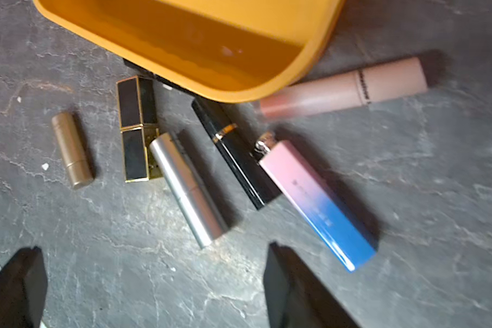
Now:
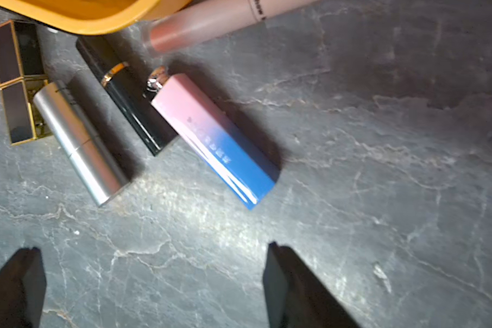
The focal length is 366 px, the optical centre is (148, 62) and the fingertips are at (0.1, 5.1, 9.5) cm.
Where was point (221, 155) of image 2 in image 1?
[323, 218]
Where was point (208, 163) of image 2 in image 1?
[309, 224]
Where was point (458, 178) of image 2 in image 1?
out of view
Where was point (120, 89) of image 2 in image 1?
[229, 147]
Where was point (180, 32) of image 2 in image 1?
[290, 105]
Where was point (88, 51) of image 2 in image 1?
[203, 111]
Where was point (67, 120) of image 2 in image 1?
[179, 167]
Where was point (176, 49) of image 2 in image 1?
[283, 118]
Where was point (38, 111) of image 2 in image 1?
[152, 155]
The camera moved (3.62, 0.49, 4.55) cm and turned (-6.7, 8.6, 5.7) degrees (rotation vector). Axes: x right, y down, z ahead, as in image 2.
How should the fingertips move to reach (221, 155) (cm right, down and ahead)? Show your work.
In image 1: (323, 218)
Lens distortion: small
Without the rotation = (323, 218) rotated by (6.7, -8.6, -5.7) degrees = (265, 149)
Disparity in x = 265 - 221 = 44 px
Pixels from centre = 265 - 148 = 117 px
Depth = (focal length * move right - pixels from centre * move ahead) / disparity = (366 * 3.62 - 117 * 4.55) / 44 = (1324.92 - 532.35) / 44 = 792.57 / 44 = 18.0 cm
Right of the camera ~ 3.5 cm
Down from the camera ~ 4.2 cm
From the fingertips = (right, down, depth) - fingertips = (3.5, 4.2, 18.0) - (0.1, 5.1, 9.5) = (3.4, -0.9, 8.5) cm
Between the fingers? no
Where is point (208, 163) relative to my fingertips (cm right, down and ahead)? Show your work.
In image 1: (309, 224)
Lens distortion: small
Without the rotation = (309, 224) rotated by (6.7, -8.6, -5.7) degrees = (254, 156)
Disparity in x = 254 - 208 = 46 px
Pixels from centre = 254 - 148 = 106 px
Depth = (focal length * move right - pixels from centre * move ahead) / disparity = (366 * 3.62 - 106 * 4.55) / 46 = (1324.92 - 482.3) / 46 = 842.62 / 46 = 18.3 cm
Right of the camera ~ 3.0 cm
Down from the camera ~ 4.7 cm
From the fingertips = (right, down, depth) - fingertips = (3.0, 4.7, 18.3) - (0.1, 5.1, 9.5) = (2.9, -0.4, 8.8) cm
Between the fingers? no
